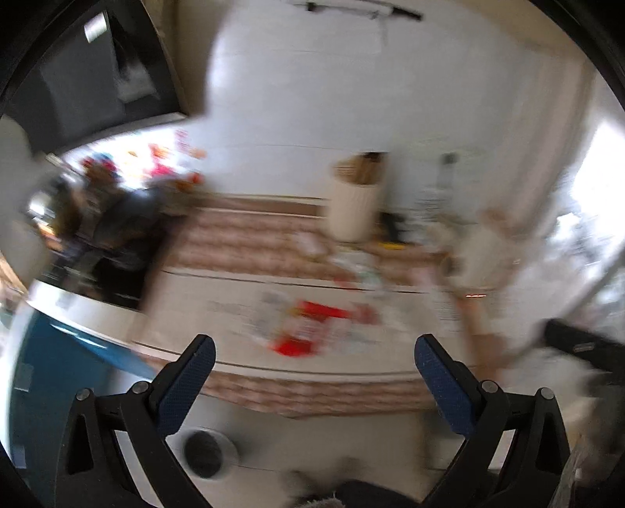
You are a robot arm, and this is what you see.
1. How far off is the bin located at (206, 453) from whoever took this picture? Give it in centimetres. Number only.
71.5
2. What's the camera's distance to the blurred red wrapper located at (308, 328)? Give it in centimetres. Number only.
51.7
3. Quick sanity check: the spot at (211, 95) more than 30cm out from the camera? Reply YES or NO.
YES
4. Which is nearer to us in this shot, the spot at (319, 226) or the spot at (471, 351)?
spot at (471, 351)
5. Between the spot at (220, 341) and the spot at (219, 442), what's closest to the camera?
spot at (220, 341)
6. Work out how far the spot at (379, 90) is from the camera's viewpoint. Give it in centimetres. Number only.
48.9
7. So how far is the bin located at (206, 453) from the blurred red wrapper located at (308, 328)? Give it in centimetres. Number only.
85.7
